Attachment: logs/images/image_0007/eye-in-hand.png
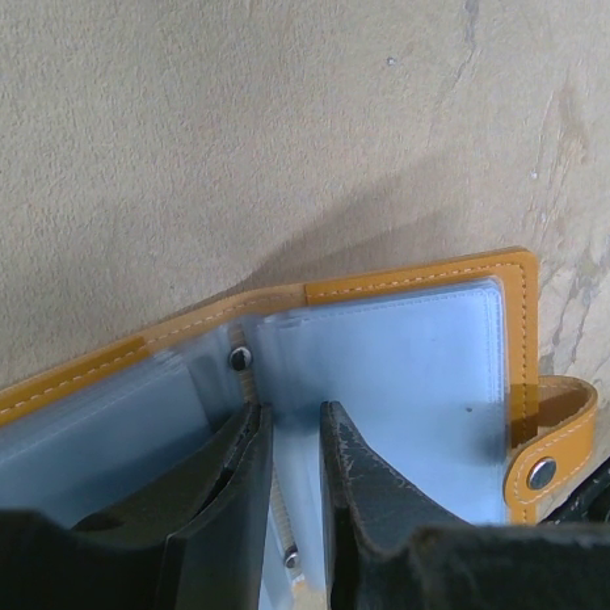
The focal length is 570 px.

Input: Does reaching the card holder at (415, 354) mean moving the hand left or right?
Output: Right.
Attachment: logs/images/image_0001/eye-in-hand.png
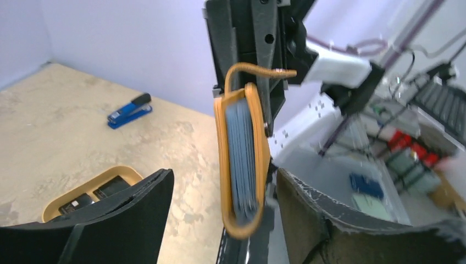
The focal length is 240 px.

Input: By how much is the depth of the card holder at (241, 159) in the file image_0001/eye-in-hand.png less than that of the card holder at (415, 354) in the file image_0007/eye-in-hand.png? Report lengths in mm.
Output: 25 mm.
